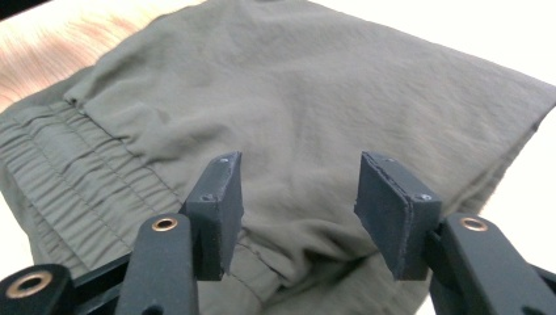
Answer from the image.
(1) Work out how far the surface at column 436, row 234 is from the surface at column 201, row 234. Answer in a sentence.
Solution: In the real scene, the surface at column 436, row 234 and the surface at column 201, row 234 are separated by 2.2 inches, point to point.
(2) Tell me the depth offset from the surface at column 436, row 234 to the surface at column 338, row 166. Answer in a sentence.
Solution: Relative to the surface at column 436, row 234, the surface at column 338, row 166 is further back by 2.9 inches.
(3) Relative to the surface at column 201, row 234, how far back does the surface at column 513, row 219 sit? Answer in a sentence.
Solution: The camera's distance to the surface at column 513, row 219 is greater than its distance to the surface at column 201, row 234 by 2.9 inches.
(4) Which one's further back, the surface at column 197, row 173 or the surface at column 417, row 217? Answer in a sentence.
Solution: Comparing how far the surface at column 197, row 173 and the surface at column 417, row 217 are from the camera, the farther is the surface at column 197, row 173.
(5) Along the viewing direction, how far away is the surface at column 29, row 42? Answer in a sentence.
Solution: As far as I can tell, the surface at column 29, row 42 is 12.4 inches from the camera.
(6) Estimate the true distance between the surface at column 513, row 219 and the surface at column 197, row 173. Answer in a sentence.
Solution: The vector from the surface at column 513, row 219 to the surface at column 197, row 173 has a length of 6.4 inches.
